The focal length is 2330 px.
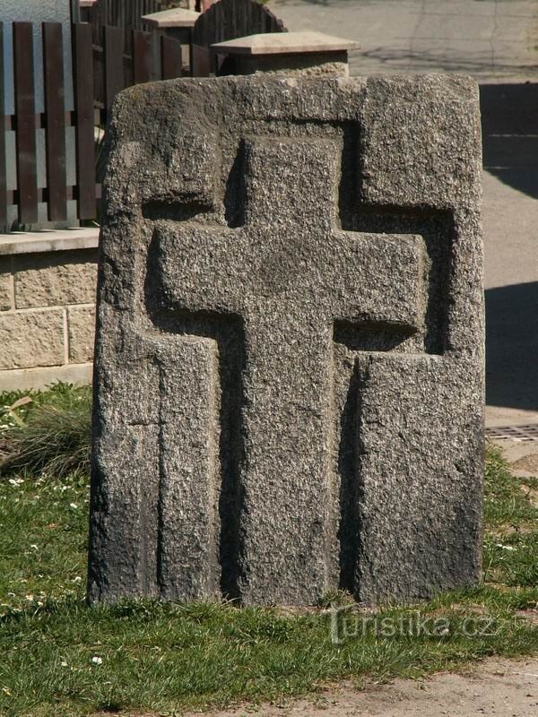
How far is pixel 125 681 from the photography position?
6266 millimetres

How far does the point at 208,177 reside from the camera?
22.7 feet

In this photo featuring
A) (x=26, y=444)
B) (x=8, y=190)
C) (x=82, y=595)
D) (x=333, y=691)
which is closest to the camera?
(x=333, y=691)

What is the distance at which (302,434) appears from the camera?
7.07m

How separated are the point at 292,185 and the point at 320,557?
45.7 inches

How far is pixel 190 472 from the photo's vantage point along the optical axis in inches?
278

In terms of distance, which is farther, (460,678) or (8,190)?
(8,190)

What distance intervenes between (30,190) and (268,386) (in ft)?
21.5

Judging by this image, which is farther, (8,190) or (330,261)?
(8,190)

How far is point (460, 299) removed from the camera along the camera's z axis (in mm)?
6949

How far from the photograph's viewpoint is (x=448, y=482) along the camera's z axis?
7.07m

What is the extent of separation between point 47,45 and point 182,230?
257 inches

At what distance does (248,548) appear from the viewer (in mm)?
7148

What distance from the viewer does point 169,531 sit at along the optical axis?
23.4 ft

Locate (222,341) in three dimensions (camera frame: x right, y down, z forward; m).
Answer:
(-0.14, -0.05, 7.17)

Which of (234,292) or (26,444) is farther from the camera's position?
(26,444)

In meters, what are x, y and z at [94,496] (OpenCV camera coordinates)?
(-0.53, 0.42, 7.09)

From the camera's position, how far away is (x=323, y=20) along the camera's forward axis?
4578 centimetres

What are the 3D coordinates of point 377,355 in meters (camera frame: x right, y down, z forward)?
(0.33, -0.01, 7.05)

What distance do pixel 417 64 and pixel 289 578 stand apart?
32.2 meters

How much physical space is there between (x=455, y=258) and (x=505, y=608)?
3.76 ft

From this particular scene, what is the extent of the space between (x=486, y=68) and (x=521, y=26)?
25.1ft

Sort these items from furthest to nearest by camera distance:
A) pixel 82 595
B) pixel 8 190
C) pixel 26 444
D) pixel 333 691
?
pixel 8 190
pixel 26 444
pixel 82 595
pixel 333 691
